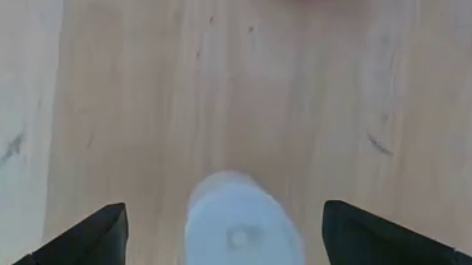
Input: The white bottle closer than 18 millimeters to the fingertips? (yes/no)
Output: yes
